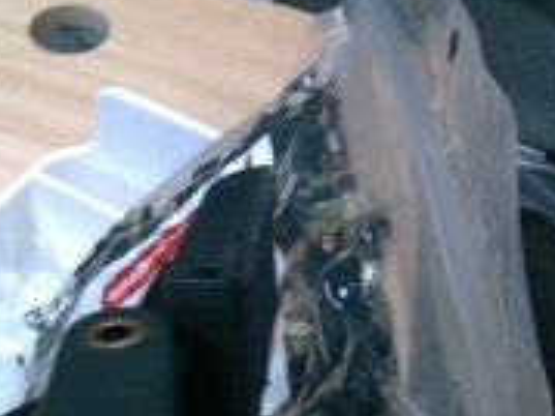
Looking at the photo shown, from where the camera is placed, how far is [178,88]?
16.59 inches

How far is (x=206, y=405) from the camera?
79mm

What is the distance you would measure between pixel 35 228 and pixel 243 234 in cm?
25.5

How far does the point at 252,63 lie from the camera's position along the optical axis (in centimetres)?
44.2

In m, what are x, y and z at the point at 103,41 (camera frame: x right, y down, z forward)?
(-0.109, -0.106, 0.438)

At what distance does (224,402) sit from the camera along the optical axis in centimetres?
7.8

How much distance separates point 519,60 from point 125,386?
59.66 inches

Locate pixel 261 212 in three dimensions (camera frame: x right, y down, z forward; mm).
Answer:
(-2, 1, 92)

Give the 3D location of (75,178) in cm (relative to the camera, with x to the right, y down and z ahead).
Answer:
(-9.2, -1.4, 31.8)

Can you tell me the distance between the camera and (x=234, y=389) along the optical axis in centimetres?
7.8

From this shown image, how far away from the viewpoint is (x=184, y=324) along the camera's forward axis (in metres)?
0.076

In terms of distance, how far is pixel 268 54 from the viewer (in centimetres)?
44.9

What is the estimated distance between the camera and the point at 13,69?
41.4cm

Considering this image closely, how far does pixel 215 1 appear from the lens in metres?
0.474
